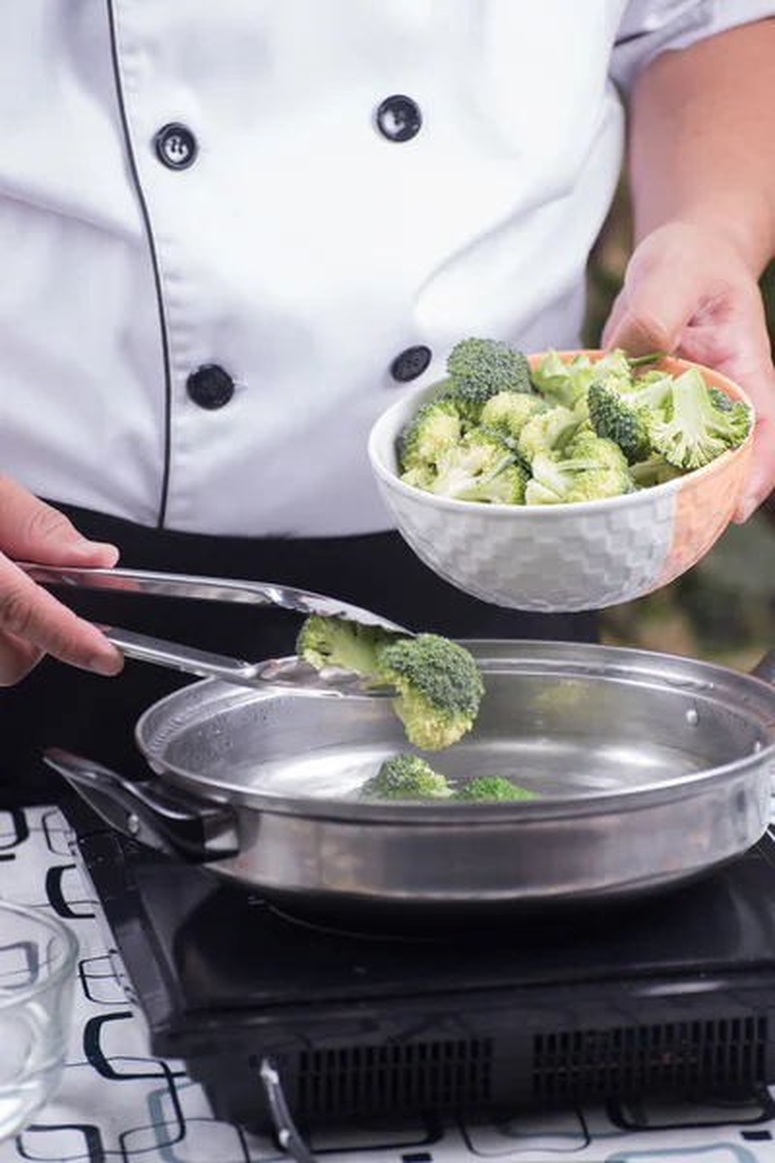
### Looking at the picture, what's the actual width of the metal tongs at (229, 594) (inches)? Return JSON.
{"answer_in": 1.6}

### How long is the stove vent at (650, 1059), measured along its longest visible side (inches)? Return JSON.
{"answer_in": 3.3}

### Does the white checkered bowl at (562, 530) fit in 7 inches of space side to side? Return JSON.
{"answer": true}

